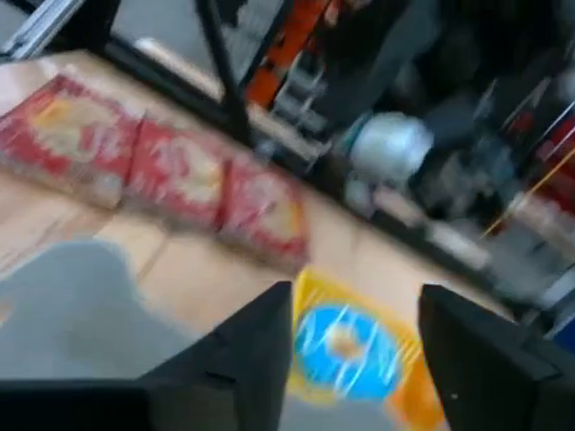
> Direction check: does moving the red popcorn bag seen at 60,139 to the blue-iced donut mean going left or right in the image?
right
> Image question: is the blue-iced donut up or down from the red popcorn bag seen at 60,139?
down
